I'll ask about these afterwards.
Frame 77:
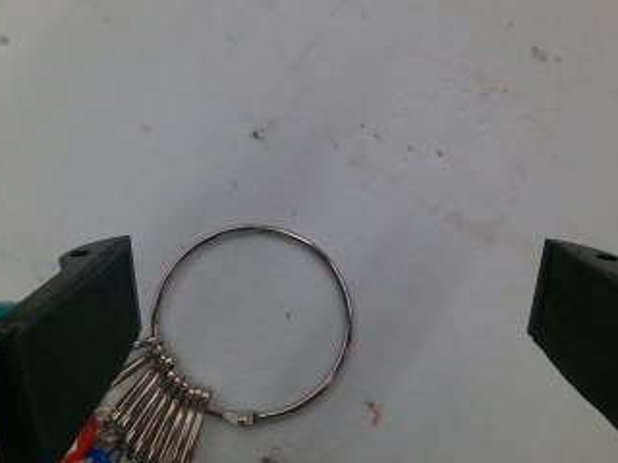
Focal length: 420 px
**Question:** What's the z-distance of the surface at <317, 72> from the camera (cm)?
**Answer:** 21.0

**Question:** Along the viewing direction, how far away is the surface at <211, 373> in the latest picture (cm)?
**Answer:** 18.0

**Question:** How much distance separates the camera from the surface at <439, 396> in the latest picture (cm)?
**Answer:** 17.6

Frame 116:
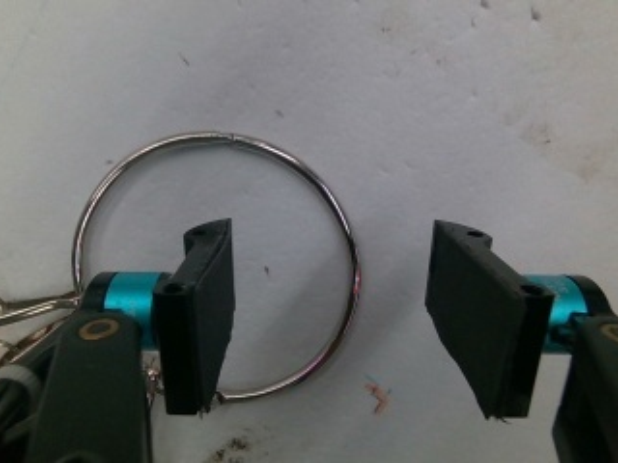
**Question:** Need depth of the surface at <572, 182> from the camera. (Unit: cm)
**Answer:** 12.2

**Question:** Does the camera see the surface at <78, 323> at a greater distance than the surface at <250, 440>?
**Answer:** nope

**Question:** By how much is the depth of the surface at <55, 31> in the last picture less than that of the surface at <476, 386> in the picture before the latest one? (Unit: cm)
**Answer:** 5.7

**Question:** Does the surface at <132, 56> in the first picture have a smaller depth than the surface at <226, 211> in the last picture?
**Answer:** nope

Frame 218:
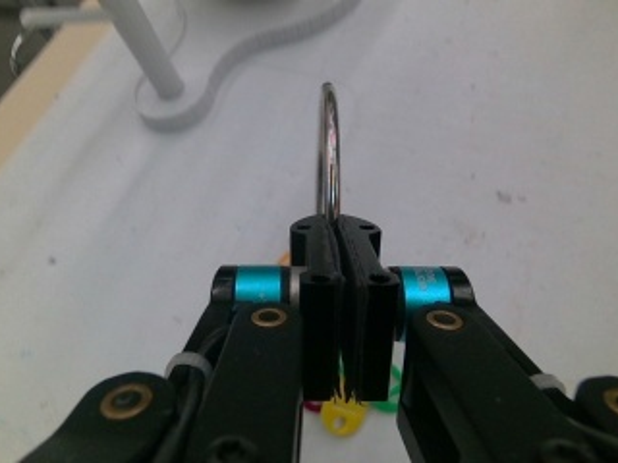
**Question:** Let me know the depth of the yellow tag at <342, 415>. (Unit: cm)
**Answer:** 20.6

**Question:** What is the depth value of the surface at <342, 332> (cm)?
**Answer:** 8.7

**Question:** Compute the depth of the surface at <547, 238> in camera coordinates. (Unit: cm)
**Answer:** 23.2

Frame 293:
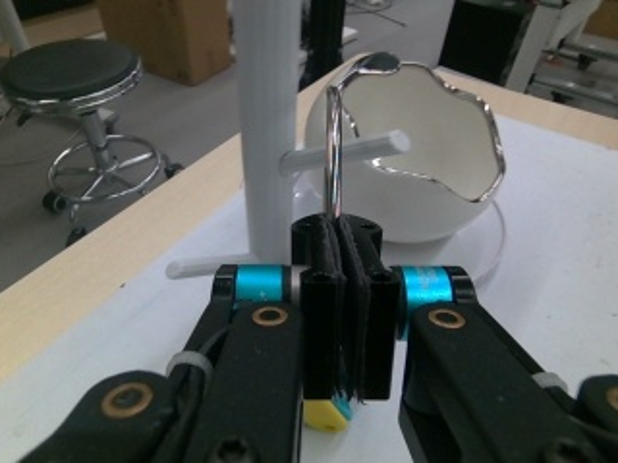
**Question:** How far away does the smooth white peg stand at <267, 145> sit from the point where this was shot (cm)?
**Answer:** 14.9

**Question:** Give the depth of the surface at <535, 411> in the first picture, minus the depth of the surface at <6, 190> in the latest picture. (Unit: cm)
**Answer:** -111.7

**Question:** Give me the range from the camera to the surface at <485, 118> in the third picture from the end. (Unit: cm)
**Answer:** 12.0

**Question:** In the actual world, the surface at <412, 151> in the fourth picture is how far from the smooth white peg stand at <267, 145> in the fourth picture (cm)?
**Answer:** 19.7

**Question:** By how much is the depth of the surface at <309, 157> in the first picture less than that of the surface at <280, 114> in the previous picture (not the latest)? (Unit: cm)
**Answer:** 9.1

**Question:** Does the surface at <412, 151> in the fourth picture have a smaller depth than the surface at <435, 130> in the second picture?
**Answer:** nope

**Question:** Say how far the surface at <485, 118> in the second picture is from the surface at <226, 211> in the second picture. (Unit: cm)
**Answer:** 7.9

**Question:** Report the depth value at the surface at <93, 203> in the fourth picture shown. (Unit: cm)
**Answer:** 120.2

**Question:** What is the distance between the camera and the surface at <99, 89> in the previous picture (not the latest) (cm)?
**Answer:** 32.6

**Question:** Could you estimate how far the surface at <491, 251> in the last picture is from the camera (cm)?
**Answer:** 30.2

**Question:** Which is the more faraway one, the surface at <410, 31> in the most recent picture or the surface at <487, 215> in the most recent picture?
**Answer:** surface at <410, 31> in the most recent picture

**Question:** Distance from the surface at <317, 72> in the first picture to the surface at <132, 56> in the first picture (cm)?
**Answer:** 9.8

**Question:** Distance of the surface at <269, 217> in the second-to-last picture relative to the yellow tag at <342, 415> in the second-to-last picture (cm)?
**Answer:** 12.0

